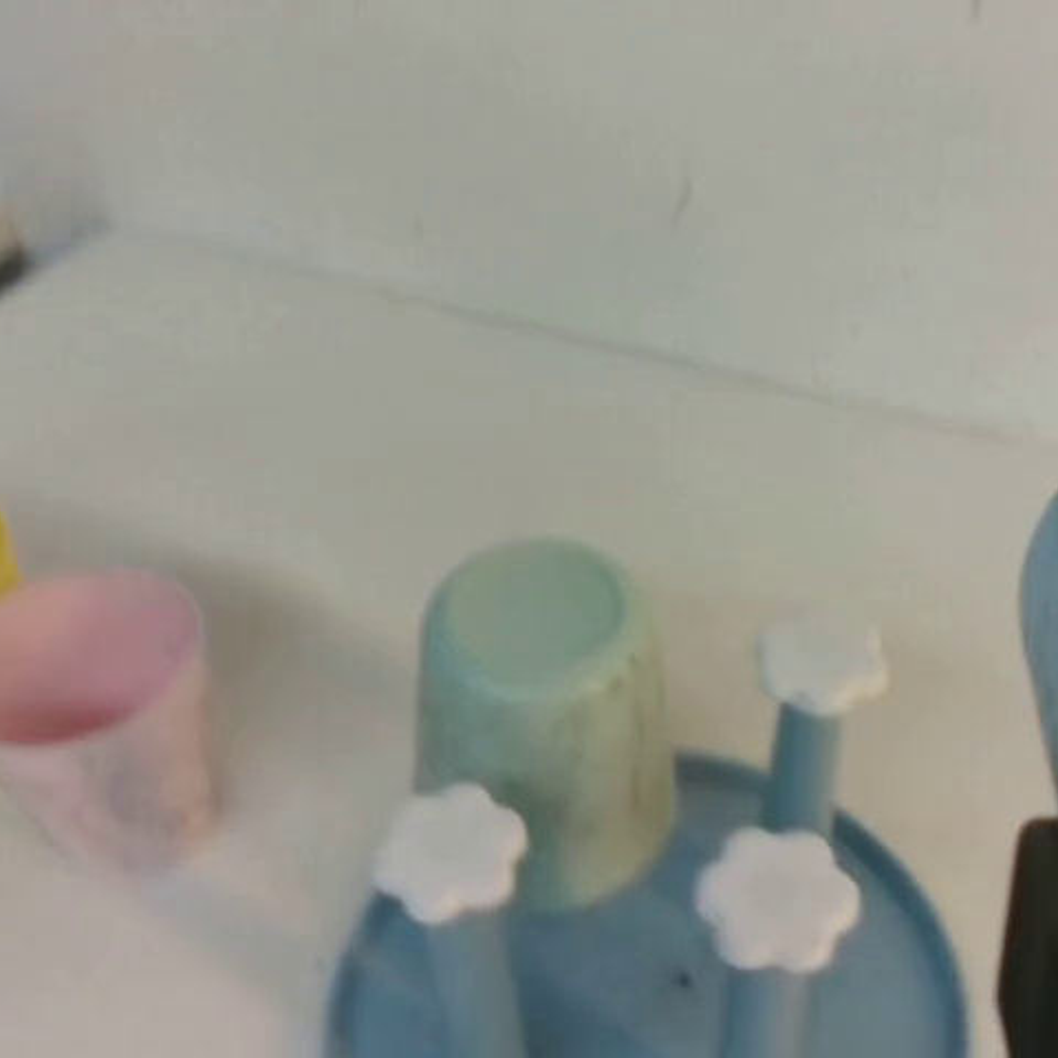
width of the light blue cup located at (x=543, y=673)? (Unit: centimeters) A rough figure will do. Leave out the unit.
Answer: 6
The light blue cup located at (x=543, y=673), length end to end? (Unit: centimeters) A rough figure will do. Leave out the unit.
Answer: 10
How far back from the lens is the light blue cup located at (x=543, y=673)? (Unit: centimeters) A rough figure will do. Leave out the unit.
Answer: 31
